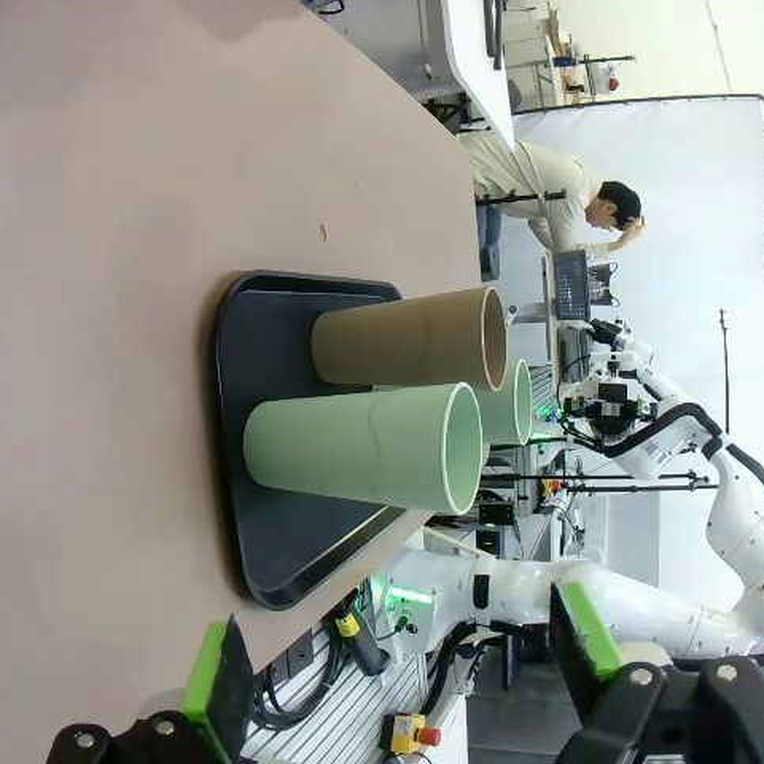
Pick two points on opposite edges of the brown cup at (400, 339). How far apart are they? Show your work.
Real span ≈ 16.0 cm
Endpoints: (312, 339), (505, 339)
Span in the image = 505 - 312 = 193 px
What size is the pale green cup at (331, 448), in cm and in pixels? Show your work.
Real span ≈ 17.0 cm
Endpoints: (244, 448), (481, 448)
Span in the image = 481 - 244 = 237 px
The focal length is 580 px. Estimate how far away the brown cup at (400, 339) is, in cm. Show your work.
Distance from the camera = focal length * real span / span in the image = 580 * 16.0 / 193 = 48.1 cm
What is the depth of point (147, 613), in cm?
30.8
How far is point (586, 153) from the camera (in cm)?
314.0
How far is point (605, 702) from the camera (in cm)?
8.1
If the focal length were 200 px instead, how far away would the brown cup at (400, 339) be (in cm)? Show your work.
Distance from the camera = focal length * real span / span in the image = 200 * 16.0 / 193 = 16.6 cm
